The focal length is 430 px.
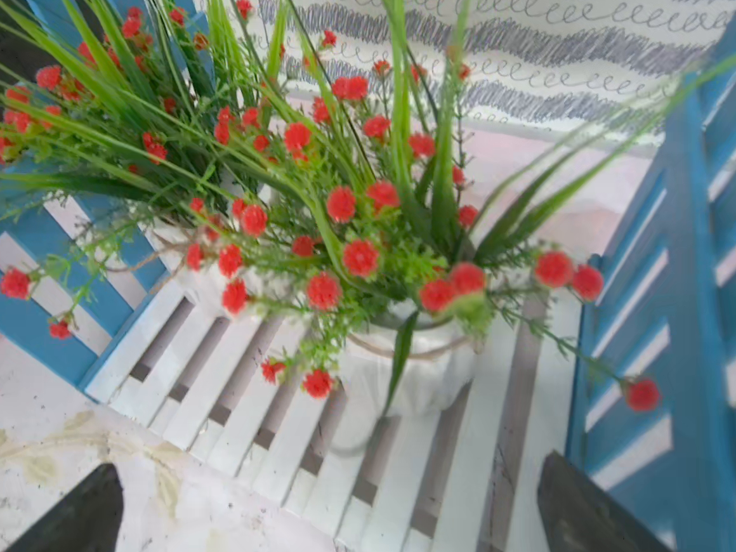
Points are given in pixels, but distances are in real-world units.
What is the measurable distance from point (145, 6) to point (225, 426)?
0.764ft

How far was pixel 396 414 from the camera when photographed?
248mm

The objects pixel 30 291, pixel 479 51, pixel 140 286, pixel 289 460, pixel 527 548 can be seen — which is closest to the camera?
pixel 30 291

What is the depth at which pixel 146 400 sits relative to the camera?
25.4 cm

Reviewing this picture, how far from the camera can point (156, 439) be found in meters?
0.262

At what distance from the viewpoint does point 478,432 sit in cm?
24.4

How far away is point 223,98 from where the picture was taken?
0.199m

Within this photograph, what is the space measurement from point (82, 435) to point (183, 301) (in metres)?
0.099

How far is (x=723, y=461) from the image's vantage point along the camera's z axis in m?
0.114

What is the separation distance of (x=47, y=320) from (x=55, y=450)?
8.4cm

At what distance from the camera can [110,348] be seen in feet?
0.896

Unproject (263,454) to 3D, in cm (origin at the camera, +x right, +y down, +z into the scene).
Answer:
(-5.9, 9.2, 24.1)

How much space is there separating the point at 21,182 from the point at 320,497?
0.208 meters

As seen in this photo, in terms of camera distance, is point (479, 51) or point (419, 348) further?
point (479, 51)

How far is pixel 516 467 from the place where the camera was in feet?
0.803

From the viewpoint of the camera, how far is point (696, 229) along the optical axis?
0.151 m

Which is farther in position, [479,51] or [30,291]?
[479,51]

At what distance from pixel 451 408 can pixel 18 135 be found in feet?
0.812

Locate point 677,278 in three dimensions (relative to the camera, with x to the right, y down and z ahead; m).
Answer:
(0.102, 0.000, 0.155)

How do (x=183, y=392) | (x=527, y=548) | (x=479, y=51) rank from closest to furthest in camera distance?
(x=527, y=548), (x=183, y=392), (x=479, y=51)

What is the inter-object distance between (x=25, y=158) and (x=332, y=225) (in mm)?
167

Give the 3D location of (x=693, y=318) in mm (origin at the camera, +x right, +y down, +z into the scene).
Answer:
(95, 11, 137)

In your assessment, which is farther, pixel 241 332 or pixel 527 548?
pixel 241 332
